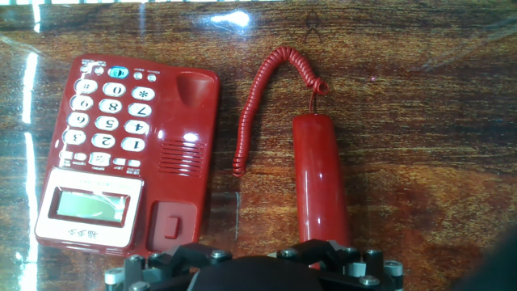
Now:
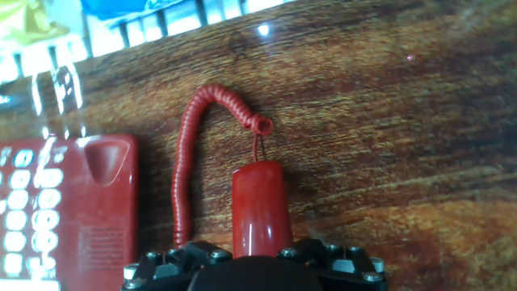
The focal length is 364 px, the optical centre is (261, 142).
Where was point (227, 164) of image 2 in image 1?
[284, 112]
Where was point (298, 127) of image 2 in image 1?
[345, 94]
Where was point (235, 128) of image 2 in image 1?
[296, 85]
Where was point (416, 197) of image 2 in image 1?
[419, 160]
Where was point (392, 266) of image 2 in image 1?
[393, 207]
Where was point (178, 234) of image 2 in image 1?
[237, 161]
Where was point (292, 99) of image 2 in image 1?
[345, 72]
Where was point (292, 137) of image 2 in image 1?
[338, 100]
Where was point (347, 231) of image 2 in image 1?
[366, 177]
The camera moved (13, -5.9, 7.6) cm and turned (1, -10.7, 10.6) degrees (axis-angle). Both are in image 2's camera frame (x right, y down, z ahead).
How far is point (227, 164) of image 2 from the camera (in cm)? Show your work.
In image 1: (284, 112)
Lens distortion: small
Without the rotation = (284, 112) rotated by (-1, 10.7, -10.6) degrees = (348, 107)
Disparity in x = 348 - 227 = 121 px
Pixels from centre = 348 - 261 = 87 px
Depth = (focal length · move right - pixels from centre · move ahead) / disparity = (364 · 13 - 87 · 7.6) / 121 = (4732 - 661.2) / 121 = 4070.8 / 121 = 33.6 cm
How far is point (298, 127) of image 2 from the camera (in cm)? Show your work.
In image 1: (345, 94)
Lens distortion: small
Without the rotation = (345, 94) rotated by (-1, 10.7, -10.6) degrees = (409, 76)
Disparity in x = 409 - 298 = 111 px
Pixels from centre = 409 - 261 = 148 px
Depth = (focal length · move right - pixels from centre · move ahead) / disparity = (364 · 13 - 148 · 7.6) / 111 = (4732 - 1124.8) / 111 = 3607.2 / 111 = 32.5 cm
